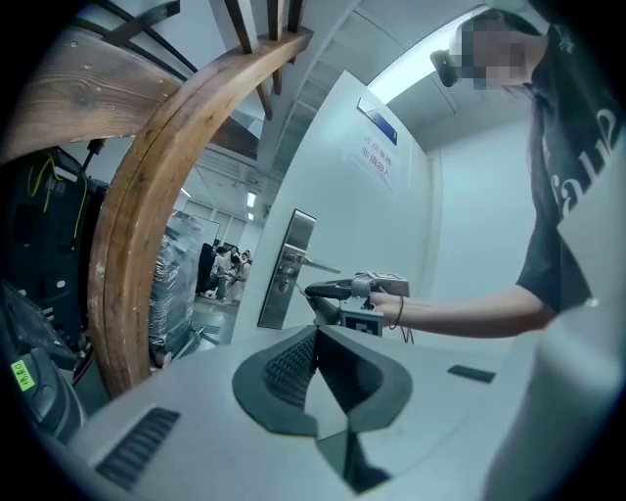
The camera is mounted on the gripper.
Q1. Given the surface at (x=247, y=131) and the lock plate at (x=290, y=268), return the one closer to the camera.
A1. The lock plate at (x=290, y=268).

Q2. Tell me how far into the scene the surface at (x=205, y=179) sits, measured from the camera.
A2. Looks like 3264 mm.

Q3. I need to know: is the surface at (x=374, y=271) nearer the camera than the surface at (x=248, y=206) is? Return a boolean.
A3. True

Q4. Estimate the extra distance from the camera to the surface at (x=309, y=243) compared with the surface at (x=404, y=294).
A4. Depth difference is 198 mm.

